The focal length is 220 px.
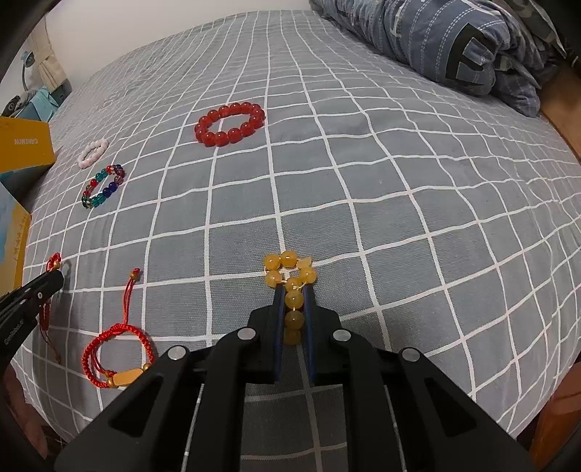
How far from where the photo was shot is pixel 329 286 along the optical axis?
4.84 inches

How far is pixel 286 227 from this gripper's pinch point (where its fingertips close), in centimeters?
4.4

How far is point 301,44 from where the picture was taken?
1.383ft

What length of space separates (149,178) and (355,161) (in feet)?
0.606

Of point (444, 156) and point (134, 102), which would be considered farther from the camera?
point (134, 102)

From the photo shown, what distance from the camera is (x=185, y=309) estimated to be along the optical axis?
0.382 ft

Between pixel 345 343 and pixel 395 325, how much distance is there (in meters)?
0.055

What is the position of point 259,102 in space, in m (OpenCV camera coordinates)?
(-0.043, -0.155, 0.225)

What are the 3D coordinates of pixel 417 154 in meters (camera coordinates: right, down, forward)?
(0.106, -0.072, 0.166)

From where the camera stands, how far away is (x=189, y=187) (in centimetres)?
16.3

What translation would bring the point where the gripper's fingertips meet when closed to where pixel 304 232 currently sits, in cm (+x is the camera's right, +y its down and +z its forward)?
(0.4, -3.9, 1.0)

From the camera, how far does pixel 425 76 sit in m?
0.312

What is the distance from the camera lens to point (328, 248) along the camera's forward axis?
0.439ft

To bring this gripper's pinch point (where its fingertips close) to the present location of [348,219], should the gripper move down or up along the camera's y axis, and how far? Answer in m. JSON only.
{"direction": "up", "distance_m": 0.047}

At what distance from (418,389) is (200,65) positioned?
63.9 cm

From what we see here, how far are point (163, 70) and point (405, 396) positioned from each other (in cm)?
76.5

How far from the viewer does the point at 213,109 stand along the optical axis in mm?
212

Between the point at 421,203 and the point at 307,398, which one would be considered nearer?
the point at 307,398

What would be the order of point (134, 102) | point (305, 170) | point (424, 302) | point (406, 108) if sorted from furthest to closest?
1. point (134, 102)
2. point (406, 108)
3. point (305, 170)
4. point (424, 302)

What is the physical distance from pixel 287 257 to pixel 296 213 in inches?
1.28

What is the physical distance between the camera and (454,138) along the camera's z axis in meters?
0.176

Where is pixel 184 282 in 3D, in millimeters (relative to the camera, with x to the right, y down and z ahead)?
(-70, 29, 125)

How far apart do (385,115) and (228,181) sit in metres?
0.168

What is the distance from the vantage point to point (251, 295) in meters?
0.121

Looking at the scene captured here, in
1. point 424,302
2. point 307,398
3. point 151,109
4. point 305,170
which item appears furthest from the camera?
point 151,109

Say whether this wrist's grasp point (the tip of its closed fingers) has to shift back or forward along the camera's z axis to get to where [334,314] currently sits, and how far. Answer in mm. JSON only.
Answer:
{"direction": "back", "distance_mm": 37}

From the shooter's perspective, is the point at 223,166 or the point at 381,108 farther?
the point at 381,108
